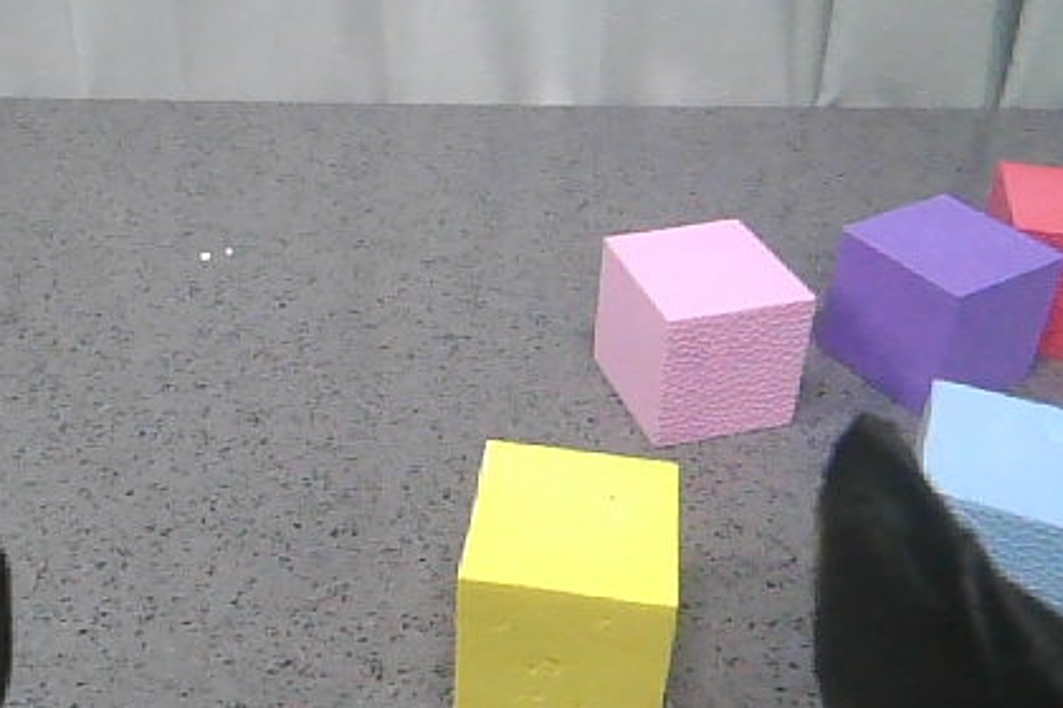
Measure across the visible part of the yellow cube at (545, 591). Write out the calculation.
Physical span ≈ 5.8 cm
Edges: (460, 579), (676, 610)
Apparent span = √((676 − 460)² + (610 − 579)²) = 218 px
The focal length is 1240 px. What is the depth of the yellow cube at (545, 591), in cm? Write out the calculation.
Distance from the camera = focal length × physical span ÷ apparent span = 1240 × 5.8 ÷ 218 = 33.0 cm
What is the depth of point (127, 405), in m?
0.501
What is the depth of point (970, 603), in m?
0.082
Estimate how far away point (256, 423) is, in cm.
49.2
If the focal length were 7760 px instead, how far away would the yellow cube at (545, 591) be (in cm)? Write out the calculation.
Distance from the camera = focal length × physical span ÷ apparent span = 7760 × 5.8 ÷ 218 = 206.5 cm
